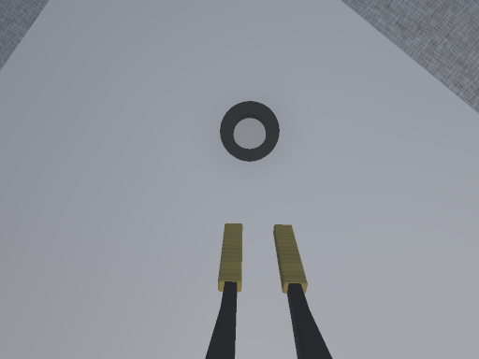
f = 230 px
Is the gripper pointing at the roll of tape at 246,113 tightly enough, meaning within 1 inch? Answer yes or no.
No.
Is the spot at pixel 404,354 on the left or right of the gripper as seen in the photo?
Right.
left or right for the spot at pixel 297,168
Right.
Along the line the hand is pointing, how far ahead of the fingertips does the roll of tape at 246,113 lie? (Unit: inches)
4.1 inches.
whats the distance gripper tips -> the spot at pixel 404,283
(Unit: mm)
193 millimeters.
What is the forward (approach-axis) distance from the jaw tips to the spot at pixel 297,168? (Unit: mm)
99 millimeters.
